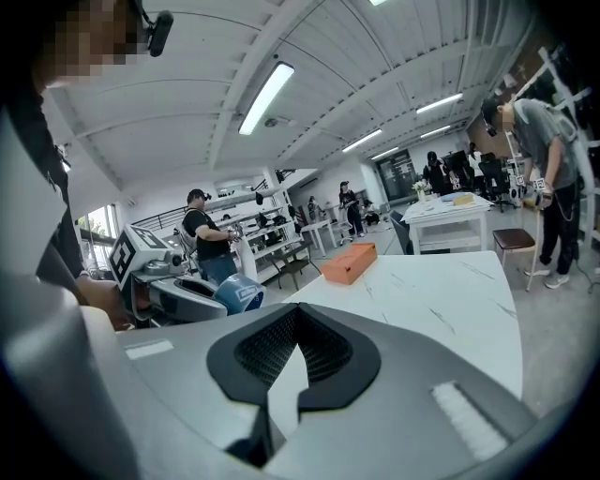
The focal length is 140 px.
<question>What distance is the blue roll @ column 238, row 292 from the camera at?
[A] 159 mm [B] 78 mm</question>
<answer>A</answer>
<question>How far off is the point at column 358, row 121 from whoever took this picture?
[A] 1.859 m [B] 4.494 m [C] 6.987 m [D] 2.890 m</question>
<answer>D</answer>
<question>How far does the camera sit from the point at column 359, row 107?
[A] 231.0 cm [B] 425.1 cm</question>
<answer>A</answer>
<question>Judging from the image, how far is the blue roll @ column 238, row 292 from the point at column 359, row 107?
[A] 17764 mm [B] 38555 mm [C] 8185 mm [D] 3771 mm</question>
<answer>D</answer>
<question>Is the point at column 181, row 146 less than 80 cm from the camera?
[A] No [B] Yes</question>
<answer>A</answer>
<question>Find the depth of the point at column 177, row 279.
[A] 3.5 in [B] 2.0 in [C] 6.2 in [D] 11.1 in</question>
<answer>C</answer>
